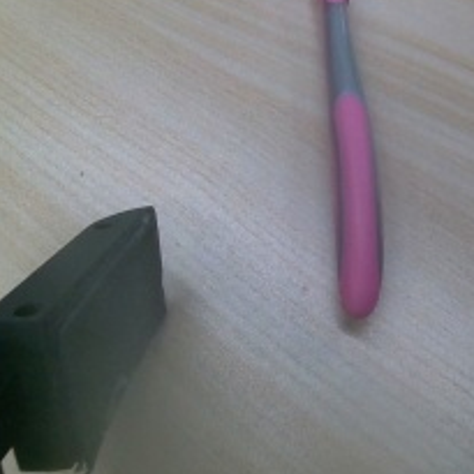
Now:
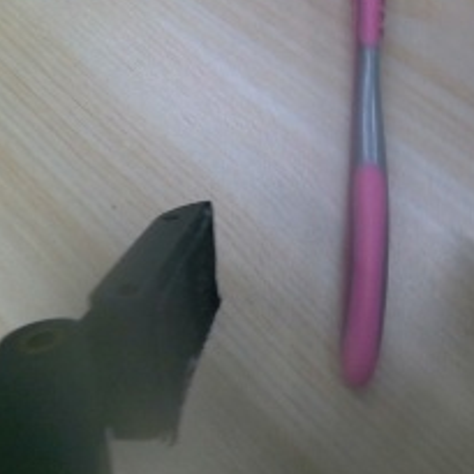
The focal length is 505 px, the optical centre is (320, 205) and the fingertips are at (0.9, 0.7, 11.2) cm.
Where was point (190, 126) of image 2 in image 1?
[164, 95]
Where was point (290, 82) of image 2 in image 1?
[263, 53]
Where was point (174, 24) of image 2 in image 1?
[146, 16]
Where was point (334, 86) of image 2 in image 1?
[307, 52]
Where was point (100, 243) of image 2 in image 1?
[66, 210]
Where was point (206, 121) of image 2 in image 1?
[180, 90]
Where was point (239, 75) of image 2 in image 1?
[212, 51]
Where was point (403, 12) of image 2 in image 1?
out of view
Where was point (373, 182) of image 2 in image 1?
[354, 113]
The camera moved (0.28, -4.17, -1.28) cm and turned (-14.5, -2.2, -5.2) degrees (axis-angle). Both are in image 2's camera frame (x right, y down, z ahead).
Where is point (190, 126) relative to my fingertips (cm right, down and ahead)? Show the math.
In image 1: (164, 95)
Lens distortion: small
Without the rotation = (164, 95) rotated by (14.5, 2.2, 5.2) degrees = (189, -62)
Parallax in y = -62 - 126 = -188 px
Pixels from centre = -62 - 205 = -267 px
Depth = (focal length · move down - pixels from centre · move ahead) / parallax = (505 · (-4.17) - (-267) · (-1.28)) / (-188) = (-2105.85 - 341.76) / (-188) = -2447.61 / (-188) = 13.0 cm
Right of the camera = (x - centre x) · depth / focal length = (190 - 320) · 13.0 / 505 = -3.3 cm
Down from the camera = (y - centre y) · depth / focal length = (126 - 205) · 13.0 / 505 = -2.0 cm
From the fingertips = (right, down, depth) - fingertips = (-3.3, -2.0, 13.0) - (0.9, 0.7, 11.2) = (-4.2, -2.7, 1.8) cm
Would the fingertips close on that exact spot? no
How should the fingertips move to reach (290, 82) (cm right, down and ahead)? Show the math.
In image 1: (263, 53)
Lens distortion: small
Without the rotation = (263, 53) rotated by (14.5, 2.2, 5.2) degrees = (299, -105)
Parallax in y = -105 - 82 = -187 px
Pixels from centre = -105 - 205 = -310 px
Depth = (focal length · move down - pixels from centre · move ahead) / parallax = (505 · (-4.17) - (-310) · (-1.28)) / (-187) = (-2105.85 - 396.8) / (-187) = -2502.65 / (-187) = 13.4 cm
Right of the camera = (x - centre x) · depth / focal length = (290 - 320) · 13.4 / 505 = -0.8 cm
Down from the camera = (y - centre y) · depth / focal length = (82 - 205) · 13.4 / 505 = -3.3 cm
From the fingertips = (right, down, depth) - fingertips = (-0.8, -3.3, 13.4) - (0.9, 0.7, 11.2) = (-1.7, -4.0, 2.2) cm
Would the fingertips close on that exact spot? no
